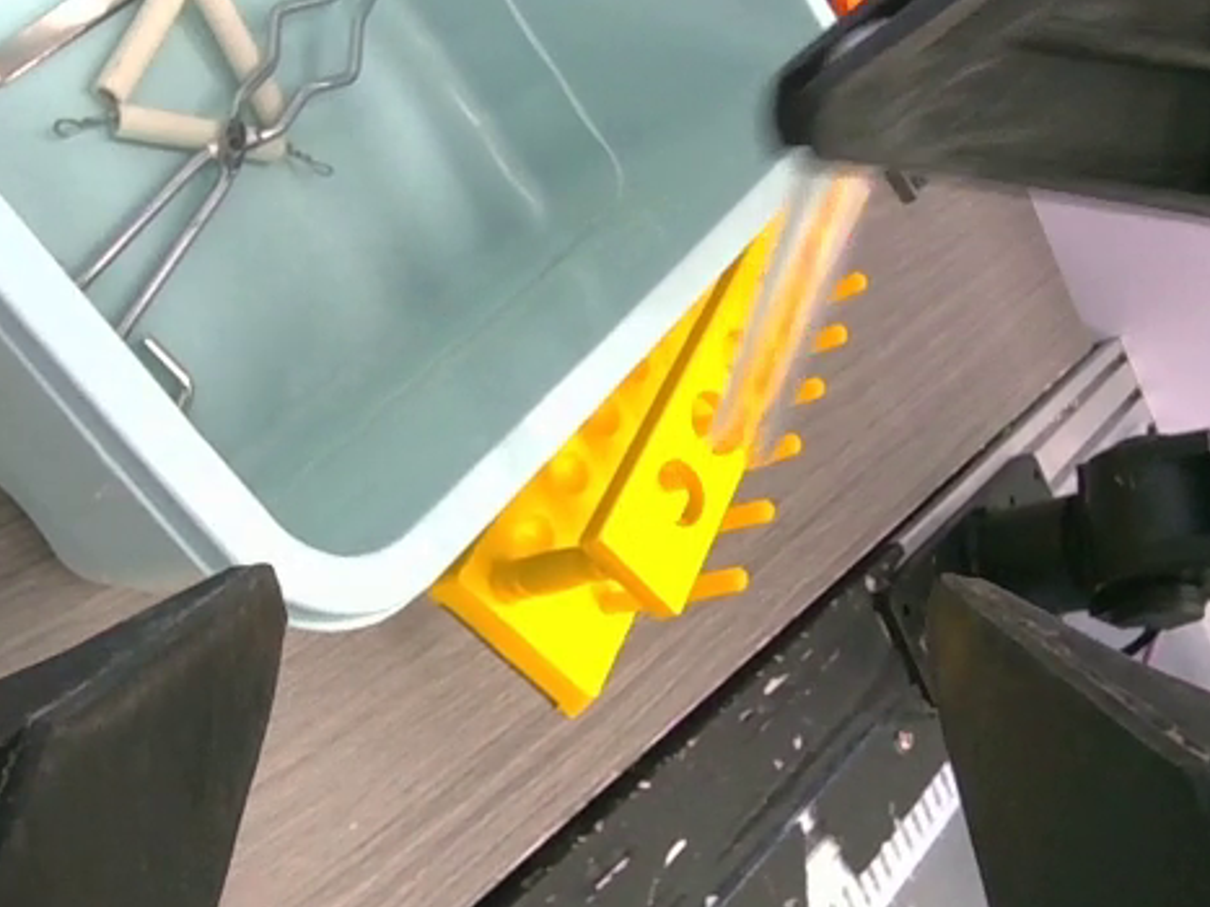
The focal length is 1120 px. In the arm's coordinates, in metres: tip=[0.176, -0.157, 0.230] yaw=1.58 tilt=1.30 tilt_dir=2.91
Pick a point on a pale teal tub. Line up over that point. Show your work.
Pale teal tub: at (415, 304)
Where the gripper would land: (79, 710)
Offset right in the picture ≈ 0.095 m
Offset up in the picture ≈ 0.153 m
Picture right, in the arm's axes = (cos(yaw), sin(yaw)) = (cos(1.58), sin(1.58)) = (-0.009, 1.000)
Picture up, in the arm's axes = (-sin(yaw), cos(yaw)) = (-1.000, -0.009)
Move = offset right * picture right + offset up * picture up = 0.095 * (-0.009, 1.000) + 0.153 * (-1.000, -0.009) = (-0.154, 0.094) m
New position = tip + move = (0.176, -0.157) + (-0.154, 0.094) = (0.022, -0.063) m
Length of the move = sqrt((-0.154)^2 + 0.094^2) = 0.180 m
Lined up before the move (within 0.02 m)? 0.180 >= 0.02, so no
